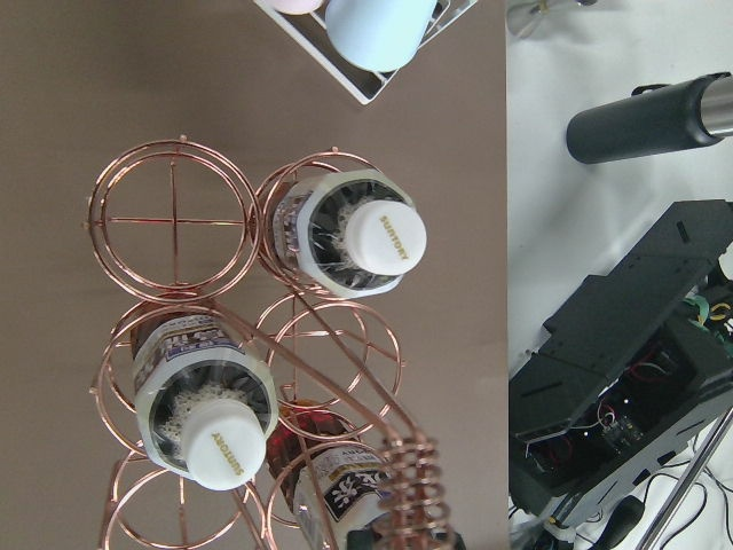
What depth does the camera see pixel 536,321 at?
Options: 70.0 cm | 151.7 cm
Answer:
70.0 cm
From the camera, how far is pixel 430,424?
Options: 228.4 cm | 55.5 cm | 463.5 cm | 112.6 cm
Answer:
55.5 cm
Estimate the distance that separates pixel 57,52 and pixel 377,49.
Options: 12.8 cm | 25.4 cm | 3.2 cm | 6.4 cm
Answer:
25.4 cm
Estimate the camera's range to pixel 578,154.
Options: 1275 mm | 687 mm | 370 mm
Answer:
687 mm
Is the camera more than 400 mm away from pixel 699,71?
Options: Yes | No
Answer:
Yes
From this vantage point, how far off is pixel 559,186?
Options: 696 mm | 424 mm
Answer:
696 mm
